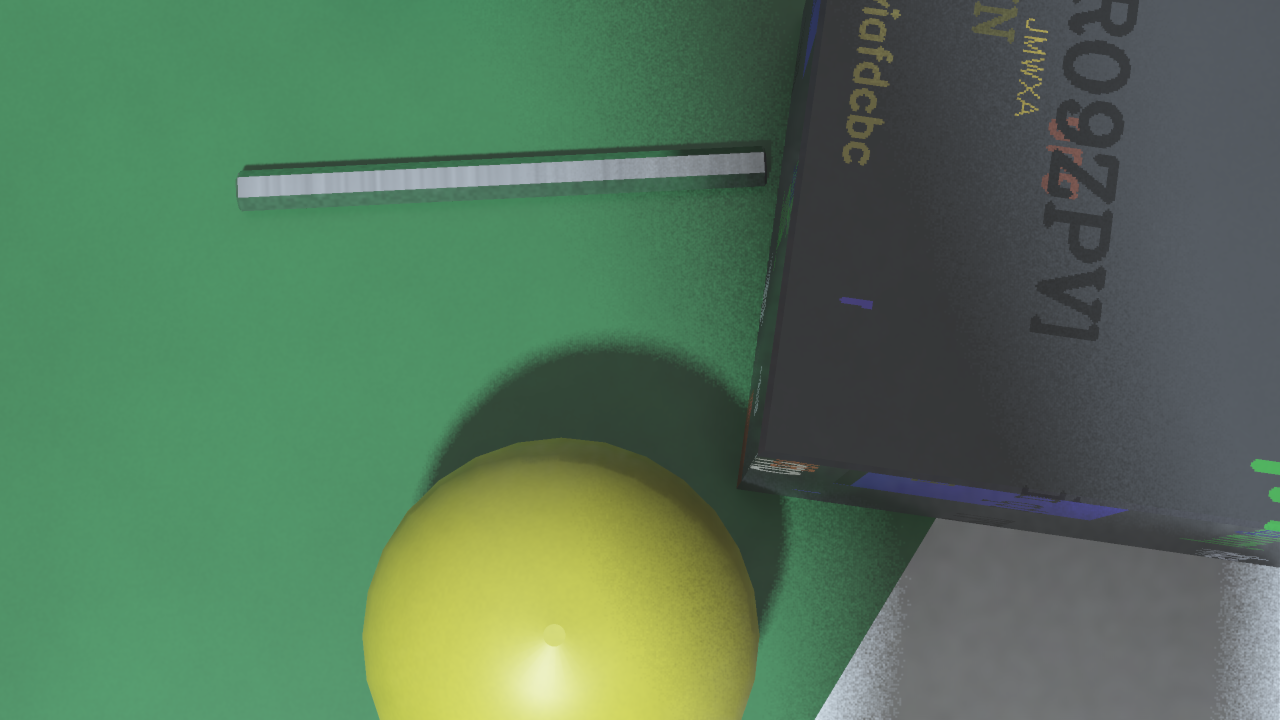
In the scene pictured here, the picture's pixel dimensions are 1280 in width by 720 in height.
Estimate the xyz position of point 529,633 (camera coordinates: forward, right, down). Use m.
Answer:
(0.299, -0.015, 0.036)

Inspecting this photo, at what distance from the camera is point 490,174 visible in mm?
358

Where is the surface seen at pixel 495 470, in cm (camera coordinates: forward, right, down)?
(31.5, -2.0, 1.5)

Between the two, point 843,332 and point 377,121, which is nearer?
point 843,332

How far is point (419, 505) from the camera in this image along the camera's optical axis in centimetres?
32.1

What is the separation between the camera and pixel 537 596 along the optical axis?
30.0 centimetres

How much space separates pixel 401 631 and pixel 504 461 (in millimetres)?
28

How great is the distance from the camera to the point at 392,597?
311 millimetres

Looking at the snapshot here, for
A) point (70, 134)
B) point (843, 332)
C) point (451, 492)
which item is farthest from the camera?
point (70, 134)

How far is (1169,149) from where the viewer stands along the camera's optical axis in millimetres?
297

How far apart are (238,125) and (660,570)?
11.2 centimetres

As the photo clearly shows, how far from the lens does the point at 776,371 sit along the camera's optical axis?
0.963 feet

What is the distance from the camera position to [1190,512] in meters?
0.291

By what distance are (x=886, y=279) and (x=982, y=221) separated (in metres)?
0.015

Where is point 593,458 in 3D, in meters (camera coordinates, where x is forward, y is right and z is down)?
(0.317, -0.006, 0.014)

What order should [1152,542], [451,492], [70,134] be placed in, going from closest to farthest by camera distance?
1. [451,492]
2. [1152,542]
3. [70,134]

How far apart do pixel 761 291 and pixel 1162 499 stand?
9.0cm

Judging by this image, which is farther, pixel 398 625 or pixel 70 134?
pixel 70 134

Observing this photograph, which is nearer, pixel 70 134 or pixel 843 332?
pixel 843 332

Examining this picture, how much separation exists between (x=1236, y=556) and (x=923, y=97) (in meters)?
0.096

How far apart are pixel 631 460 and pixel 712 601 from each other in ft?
0.079

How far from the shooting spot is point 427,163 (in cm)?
36.1

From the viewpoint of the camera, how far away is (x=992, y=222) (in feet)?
0.971
